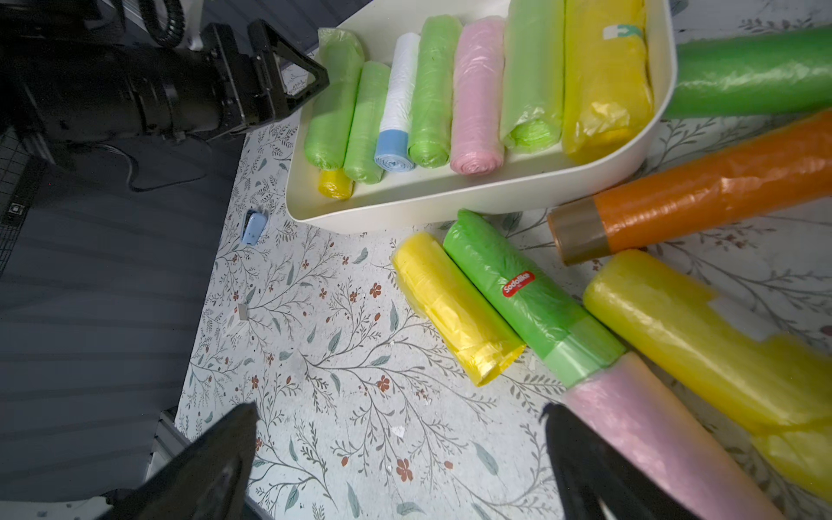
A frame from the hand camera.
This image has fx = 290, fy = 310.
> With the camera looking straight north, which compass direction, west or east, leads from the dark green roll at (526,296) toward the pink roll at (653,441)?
east
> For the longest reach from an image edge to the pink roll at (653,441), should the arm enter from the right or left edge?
left
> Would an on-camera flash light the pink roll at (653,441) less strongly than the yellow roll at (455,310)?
no
